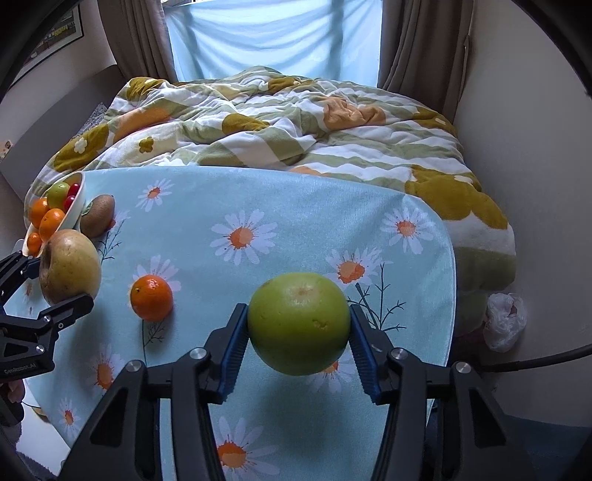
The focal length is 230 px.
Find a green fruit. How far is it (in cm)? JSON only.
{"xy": [299, 313], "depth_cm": 9.1}
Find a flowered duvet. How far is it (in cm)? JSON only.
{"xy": [210, 115], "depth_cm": 63.0}
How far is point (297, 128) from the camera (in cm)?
55.0
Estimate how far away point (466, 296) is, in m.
0.355
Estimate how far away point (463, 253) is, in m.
0.295
